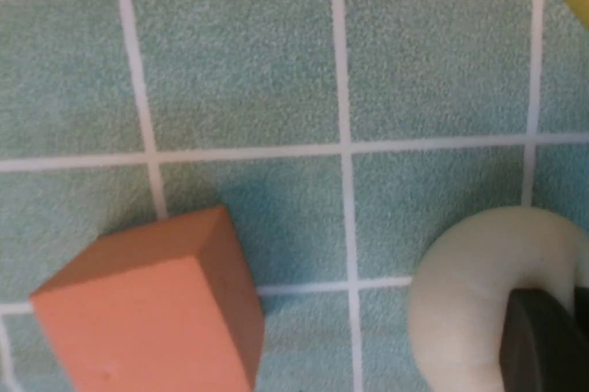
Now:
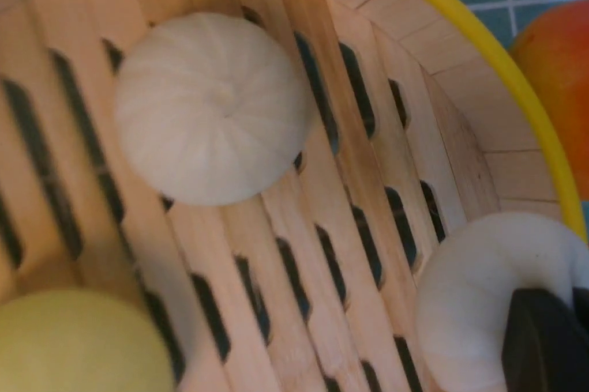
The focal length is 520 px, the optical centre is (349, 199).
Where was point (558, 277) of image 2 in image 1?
moved
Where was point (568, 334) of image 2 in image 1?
on the gripper
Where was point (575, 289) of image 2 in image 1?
on the gripper
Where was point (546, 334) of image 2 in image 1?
on the gripper
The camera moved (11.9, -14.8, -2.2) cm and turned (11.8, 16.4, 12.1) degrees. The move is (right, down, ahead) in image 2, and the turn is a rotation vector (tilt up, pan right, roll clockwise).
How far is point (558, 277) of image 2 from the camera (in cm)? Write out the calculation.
Same point in image 1: it moved, so can't triangulate
Depth ≈ 11.4 cm
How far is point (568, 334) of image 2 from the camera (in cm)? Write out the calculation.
Same point in image 1: it moves with the camera, so can't triangulate
Depth ≈ 9.6 cm
